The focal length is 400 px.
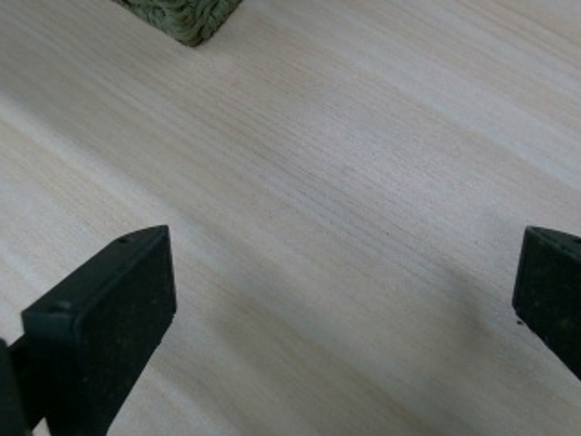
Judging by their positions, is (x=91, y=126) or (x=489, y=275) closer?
(x=489, y=275)

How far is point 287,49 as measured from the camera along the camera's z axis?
131 mm

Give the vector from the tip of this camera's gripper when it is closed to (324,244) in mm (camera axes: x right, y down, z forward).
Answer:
(-5, 1, 2)

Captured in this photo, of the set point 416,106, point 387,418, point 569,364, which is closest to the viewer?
point 569,364

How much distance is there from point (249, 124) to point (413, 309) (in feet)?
0.244

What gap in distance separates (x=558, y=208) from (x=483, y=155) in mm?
26

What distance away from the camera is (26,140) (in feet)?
0.429

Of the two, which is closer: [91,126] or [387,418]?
[387,418]

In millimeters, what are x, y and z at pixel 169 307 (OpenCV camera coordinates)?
(-27, 20, 89)

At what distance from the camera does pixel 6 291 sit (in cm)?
11.9

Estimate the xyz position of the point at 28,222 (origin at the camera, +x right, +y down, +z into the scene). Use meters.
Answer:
(-0.080, 0.001, 0.124)

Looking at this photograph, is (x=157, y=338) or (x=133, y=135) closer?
(x=157, y=338)

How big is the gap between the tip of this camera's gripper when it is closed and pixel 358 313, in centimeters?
2.1

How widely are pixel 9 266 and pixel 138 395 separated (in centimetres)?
5.5

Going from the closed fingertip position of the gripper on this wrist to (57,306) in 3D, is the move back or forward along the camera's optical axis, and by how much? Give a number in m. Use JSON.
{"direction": "back", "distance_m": 0.053}

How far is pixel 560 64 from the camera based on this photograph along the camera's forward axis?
0.122 meters

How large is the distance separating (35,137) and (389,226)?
0.380 ft

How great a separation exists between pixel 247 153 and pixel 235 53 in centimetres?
3.7

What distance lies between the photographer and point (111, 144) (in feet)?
0.419

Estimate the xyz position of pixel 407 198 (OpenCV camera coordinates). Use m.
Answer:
(0.035, -0.006, 0.115)

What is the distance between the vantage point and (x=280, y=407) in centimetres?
10.4

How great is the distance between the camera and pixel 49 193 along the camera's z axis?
0.125 meters

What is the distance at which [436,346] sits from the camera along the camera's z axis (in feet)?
0.342

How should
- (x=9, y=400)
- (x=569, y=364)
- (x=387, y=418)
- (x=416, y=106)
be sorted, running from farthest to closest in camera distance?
(x=416, y=106)
(x=387, y=418)
(x=569, y=364)
(x=9, y=400)

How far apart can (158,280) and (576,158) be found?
0.121m

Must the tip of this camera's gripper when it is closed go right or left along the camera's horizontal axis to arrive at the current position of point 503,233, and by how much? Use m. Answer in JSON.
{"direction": "right", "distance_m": 0.047}

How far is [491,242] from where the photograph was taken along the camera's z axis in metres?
0.110
